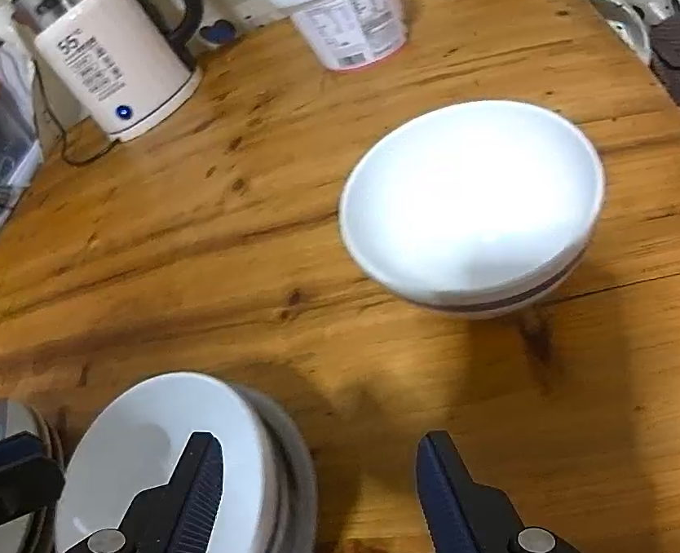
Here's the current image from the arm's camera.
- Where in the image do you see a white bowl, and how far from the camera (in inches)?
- (124, 444), 7.7 inches
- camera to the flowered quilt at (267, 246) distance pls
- This photo doesn't show any flowered quilt.
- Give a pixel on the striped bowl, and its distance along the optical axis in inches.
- (470, 200), 9.4 inches
